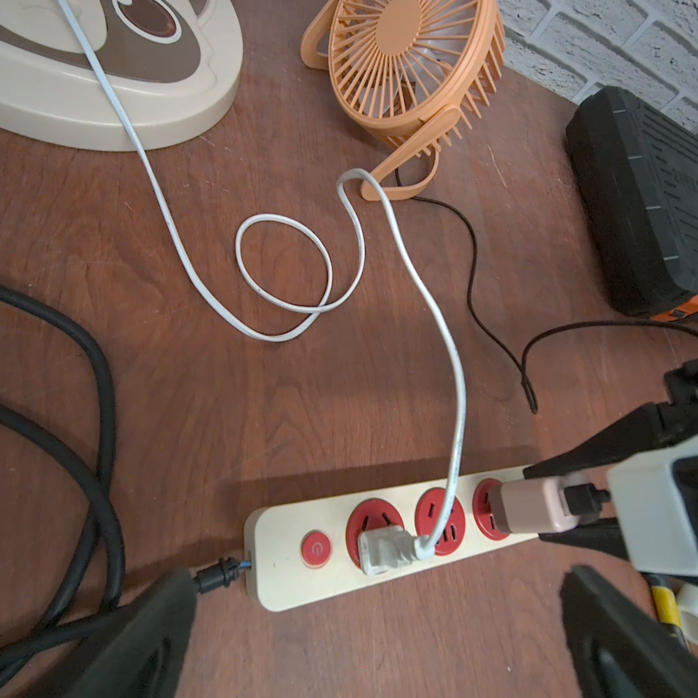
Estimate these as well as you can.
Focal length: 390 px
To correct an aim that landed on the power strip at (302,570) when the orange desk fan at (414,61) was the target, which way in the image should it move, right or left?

right

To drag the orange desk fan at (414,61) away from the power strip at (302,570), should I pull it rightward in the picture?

yes

